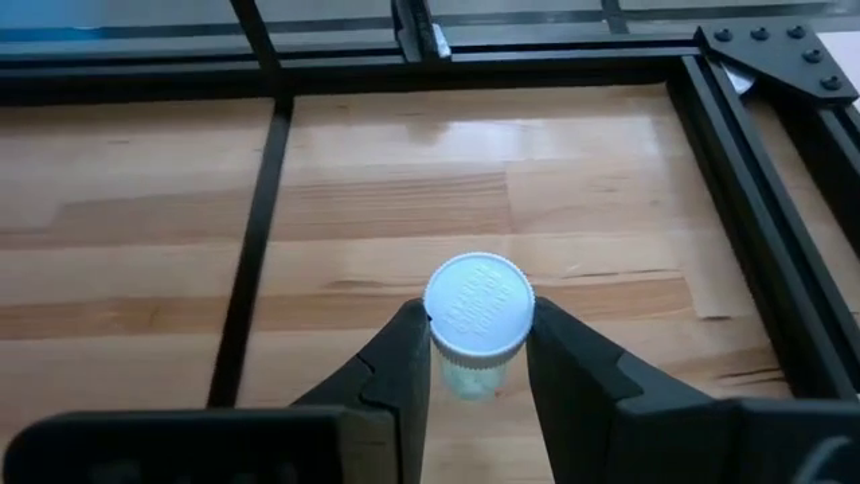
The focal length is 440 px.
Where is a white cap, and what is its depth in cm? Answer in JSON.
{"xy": [479, 295], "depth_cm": 10.2}
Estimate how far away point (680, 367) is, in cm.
17.5
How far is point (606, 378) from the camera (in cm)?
6.6
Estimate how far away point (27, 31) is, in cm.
27.7
